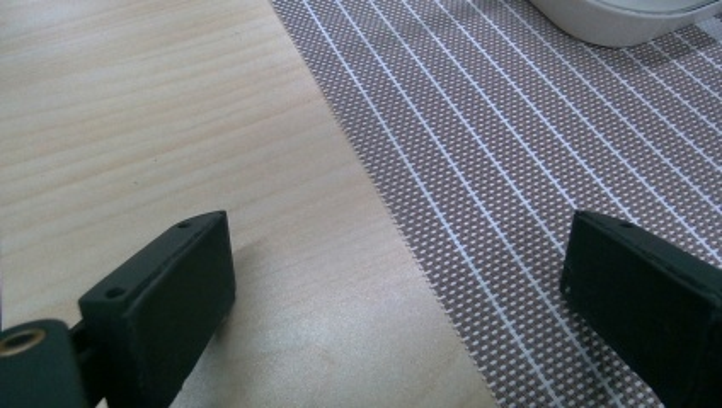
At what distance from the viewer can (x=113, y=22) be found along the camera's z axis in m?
0.149

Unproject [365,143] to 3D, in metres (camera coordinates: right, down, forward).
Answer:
(0.001, -0.020, 0.120)

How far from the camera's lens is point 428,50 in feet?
0.464

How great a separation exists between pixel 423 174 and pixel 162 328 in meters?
0.081

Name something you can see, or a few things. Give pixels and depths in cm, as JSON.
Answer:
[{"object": "striped placemat", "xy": [527, 153], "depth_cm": 11.9}]

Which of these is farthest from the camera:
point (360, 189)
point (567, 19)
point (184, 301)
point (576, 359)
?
point (567, 19)

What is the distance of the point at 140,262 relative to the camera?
6.4 centimetres

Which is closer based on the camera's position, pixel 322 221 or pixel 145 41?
pixel 322 221

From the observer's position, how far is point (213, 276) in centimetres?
7.7

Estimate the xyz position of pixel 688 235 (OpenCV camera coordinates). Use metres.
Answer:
(0.095, 0.009, 0.106)

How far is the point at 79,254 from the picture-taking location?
4.03 inches

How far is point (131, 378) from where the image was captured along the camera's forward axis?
0.183ft

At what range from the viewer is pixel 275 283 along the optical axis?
9.9 cm

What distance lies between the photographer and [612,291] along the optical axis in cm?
7.3

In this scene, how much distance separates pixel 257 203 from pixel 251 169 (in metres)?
0.013

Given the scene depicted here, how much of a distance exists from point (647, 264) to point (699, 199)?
0.072m

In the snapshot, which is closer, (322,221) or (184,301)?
(184,301)

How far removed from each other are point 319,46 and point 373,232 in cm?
8.0
